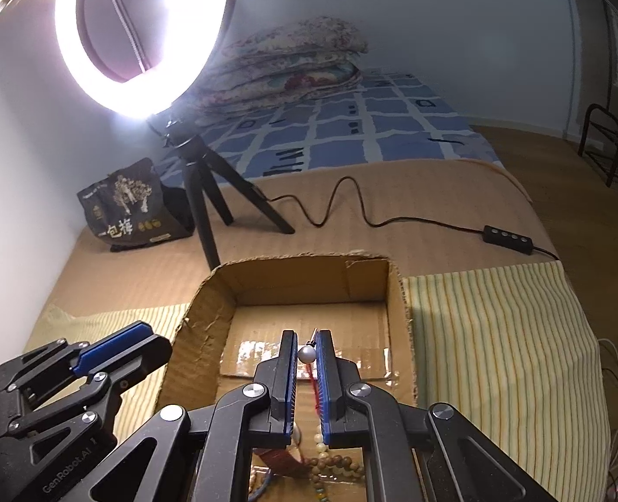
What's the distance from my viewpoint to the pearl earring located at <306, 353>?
Approximately 4.4 inches

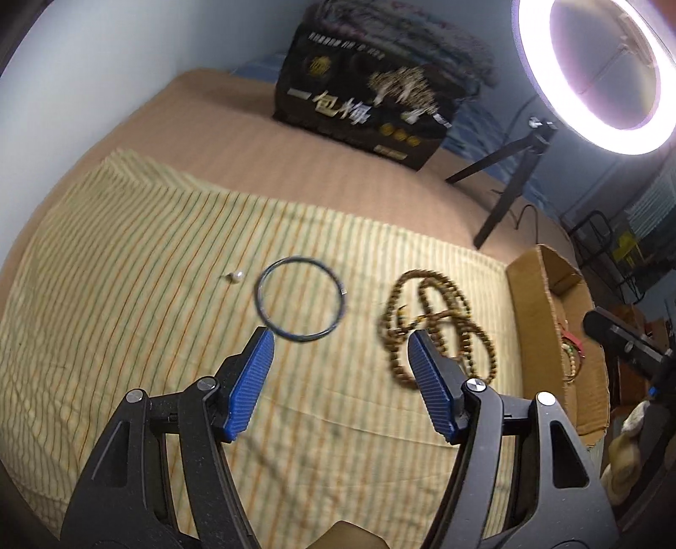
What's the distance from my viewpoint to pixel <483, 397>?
Approximately 2.6 inches

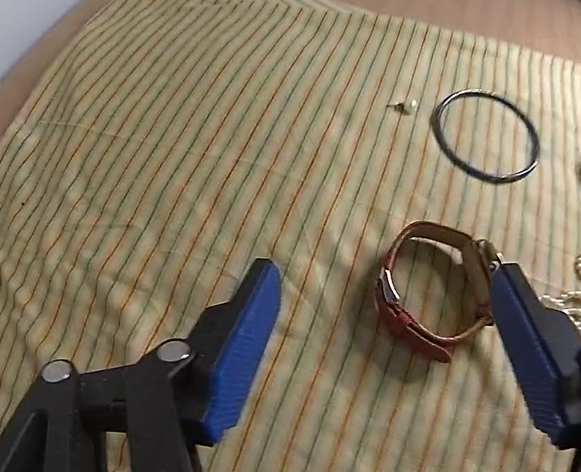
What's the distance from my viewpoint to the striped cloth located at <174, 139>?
Approximately 8.8 inches

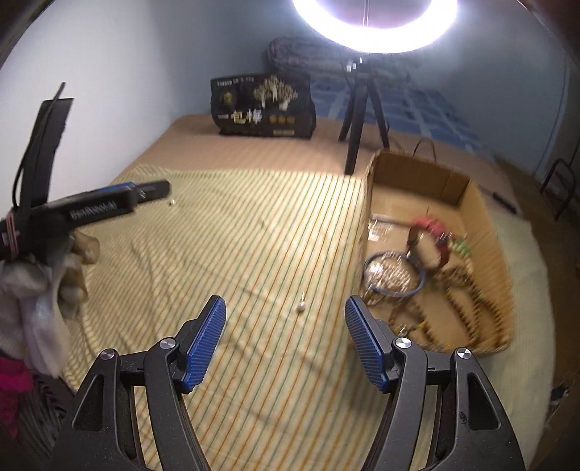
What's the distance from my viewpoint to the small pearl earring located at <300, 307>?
Approximately 8.5 inches

